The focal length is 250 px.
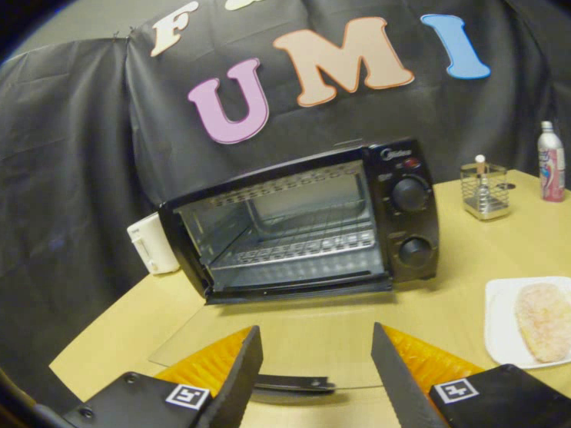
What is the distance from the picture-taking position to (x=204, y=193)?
0.296m

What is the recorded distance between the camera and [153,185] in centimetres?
96.2

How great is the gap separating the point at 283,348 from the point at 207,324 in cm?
14.2

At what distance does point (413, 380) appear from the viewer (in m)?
0.064

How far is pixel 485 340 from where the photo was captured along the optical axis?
0.149 metres

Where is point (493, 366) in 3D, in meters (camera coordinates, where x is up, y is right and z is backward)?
(-0.150, 0.175, -0.119)

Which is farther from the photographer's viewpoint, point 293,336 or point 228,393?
point 293,336

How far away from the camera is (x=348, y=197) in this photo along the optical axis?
471 mm

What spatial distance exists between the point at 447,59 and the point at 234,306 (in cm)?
88.7

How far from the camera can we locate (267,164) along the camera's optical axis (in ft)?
2.632

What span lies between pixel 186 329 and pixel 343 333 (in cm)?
23.7

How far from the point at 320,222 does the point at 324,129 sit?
1.241ft

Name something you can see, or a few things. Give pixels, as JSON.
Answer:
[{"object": "table", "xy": [559, 244]}]

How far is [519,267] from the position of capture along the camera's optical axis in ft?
0.706

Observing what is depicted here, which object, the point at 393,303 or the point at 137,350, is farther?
the point at 137,350

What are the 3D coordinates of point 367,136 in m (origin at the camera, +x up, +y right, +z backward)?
(0.261, 0.229, -0.668)

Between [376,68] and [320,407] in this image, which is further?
[376,68]

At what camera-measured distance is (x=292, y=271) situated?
13.32 inches
